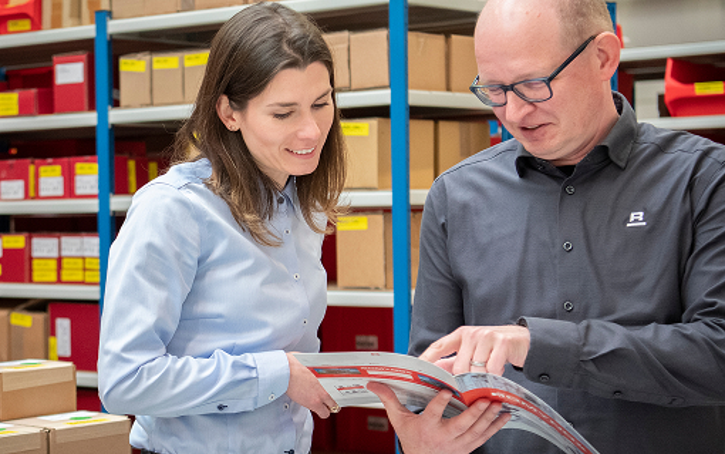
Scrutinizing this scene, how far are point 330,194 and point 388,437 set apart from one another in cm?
244

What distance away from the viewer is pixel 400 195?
354 centimetres

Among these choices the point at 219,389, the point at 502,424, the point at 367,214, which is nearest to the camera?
the point at 502,424

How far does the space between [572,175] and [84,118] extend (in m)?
3.58

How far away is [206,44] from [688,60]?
2.46 metres

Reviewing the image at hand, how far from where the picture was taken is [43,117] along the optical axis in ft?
15.7

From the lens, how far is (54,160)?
476 centimetres

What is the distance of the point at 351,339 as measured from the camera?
169 inches

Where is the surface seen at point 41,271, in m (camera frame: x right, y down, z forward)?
(-1.55, 0.21, 4.80)

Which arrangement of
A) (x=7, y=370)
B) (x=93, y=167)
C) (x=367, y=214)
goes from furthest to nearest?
(x=93, y=167) → (x=367, y=214) → (x=7, y=370)

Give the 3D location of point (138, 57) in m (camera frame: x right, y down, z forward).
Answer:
(-0.98, -0.74, 4.35)

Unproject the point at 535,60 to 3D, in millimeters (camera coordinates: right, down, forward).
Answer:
(250, -241, 1426)

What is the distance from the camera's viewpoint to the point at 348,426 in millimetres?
4354

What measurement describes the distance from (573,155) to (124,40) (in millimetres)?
3562

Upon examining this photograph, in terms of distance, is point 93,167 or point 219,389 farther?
point 93,167

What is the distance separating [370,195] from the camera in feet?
11.8

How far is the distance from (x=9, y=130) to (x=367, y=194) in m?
2.25

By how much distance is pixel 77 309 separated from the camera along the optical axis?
4.71 m

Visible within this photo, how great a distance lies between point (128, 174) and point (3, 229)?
107 cm

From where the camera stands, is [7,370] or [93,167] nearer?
[7,370]

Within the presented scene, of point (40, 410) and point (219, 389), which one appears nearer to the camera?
point (219, 389)

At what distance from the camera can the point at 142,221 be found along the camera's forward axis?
1.65 meters

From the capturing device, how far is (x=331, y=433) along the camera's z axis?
444 cm
